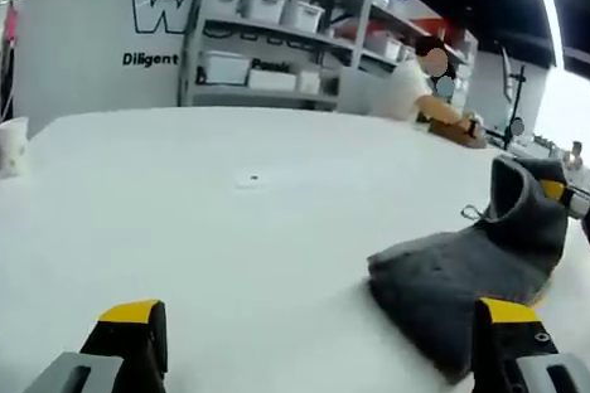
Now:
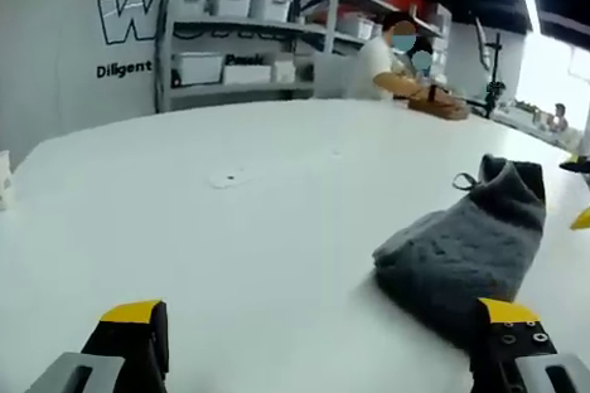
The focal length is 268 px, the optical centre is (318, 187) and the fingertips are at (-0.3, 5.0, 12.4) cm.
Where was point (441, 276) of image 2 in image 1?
[433, 291]
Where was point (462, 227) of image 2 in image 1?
[465, 248]
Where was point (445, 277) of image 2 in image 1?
[437, 293]
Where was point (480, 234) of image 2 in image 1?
[482, 258]
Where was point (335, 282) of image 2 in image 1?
[331, 292]
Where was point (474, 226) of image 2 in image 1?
[478, 249]
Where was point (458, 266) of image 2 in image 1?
[452, 285]
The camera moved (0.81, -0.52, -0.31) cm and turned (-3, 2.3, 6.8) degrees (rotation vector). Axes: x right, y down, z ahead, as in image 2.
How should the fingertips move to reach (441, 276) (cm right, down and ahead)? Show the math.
In image 1: (433, 291)
Lens distortion: too large to triangulate
Estimated depth ≈ 18.8 cm
Right of the camera ≈ 9.8 cm
Down from the camera ≈ 7.0 cm
Offset = (right, down, depth) - fingertips = (9.8, 7.0, 18.8) - (-0.3, 5.0, 12.4) = (10.1, 2.0, 6.4) cm
Between the fingers? no
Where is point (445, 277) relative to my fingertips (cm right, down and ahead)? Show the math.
In image 1: (437, 293)
Lens distortion: too large to triangulate
Estimated depth ≈ 18.6 cm
Right of the camera ≈ 10.1 cm
Down from the camera ≈ 7.1 cm
Offset = (right, down, depth) - fingertips = (10.1, 7.1, 18.6) - (-0.3, 5.0, 12.4) = (10.4, 2.1, 6.2) cm
Between the fingers? no
